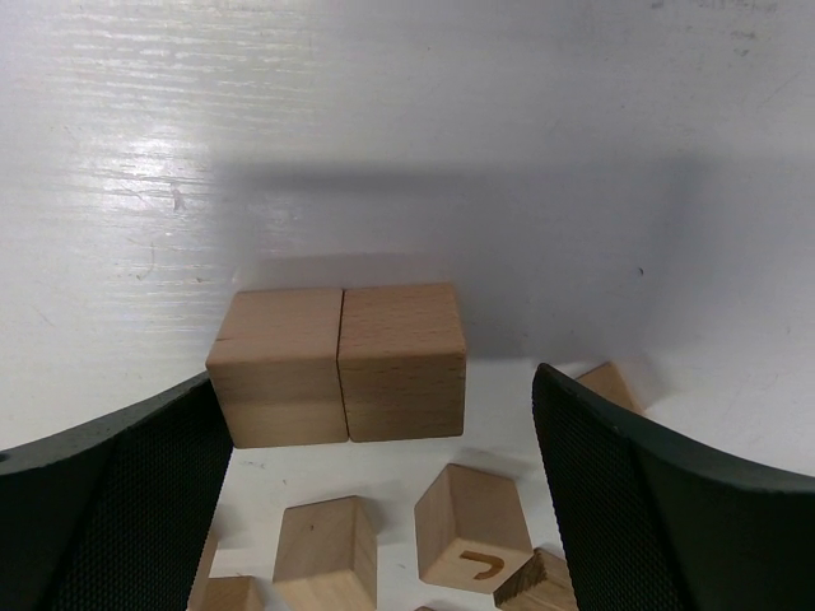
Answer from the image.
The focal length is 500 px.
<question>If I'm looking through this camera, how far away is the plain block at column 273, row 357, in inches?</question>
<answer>4.4 in</answer>
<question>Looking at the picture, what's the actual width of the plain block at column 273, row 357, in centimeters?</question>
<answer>2.9 cm</answer>
